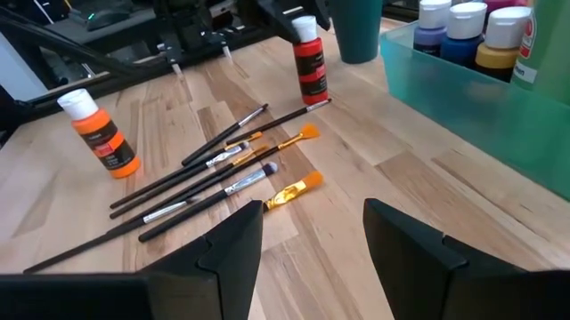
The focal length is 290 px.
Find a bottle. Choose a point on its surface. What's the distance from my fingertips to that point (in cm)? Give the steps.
Where the fingertips would meet: at (318, 209), depth ~ 10.9 cm
Bottle: at (95, 128), depth ~ 29.1 cm
Forward = object depth - fingertip depth = 29.1 - 10.9 = 18.2 cm
Right of the fingertips ~ -20.9 cm
Down from the fingertips ~ -5.1 cm
Total distance = sqrt(forward**2 + right**2 + down**2) = sqrt(18.2**2 + (-20.9)**2 + (-5.1)**2) = 28.2 cm
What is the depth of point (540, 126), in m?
0.188
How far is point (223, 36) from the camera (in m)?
0.608
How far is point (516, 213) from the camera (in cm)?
19.5
